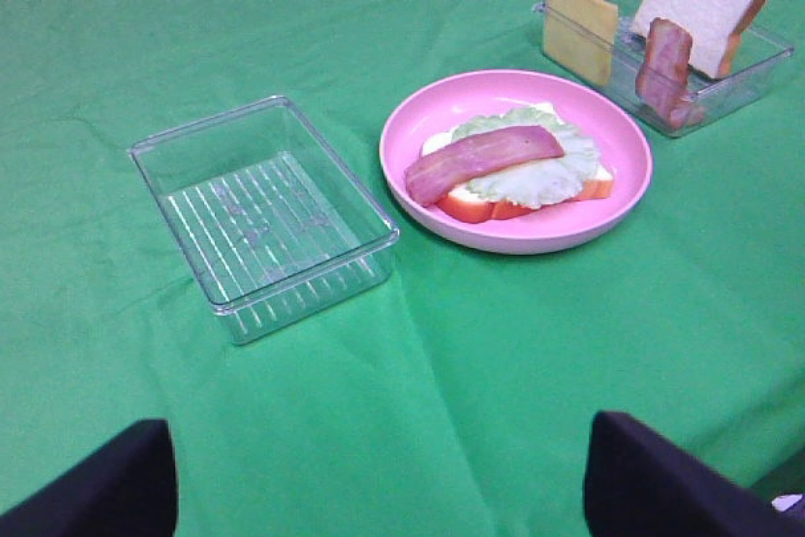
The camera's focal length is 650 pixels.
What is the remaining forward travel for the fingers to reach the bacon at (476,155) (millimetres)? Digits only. 408
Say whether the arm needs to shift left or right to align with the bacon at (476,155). right
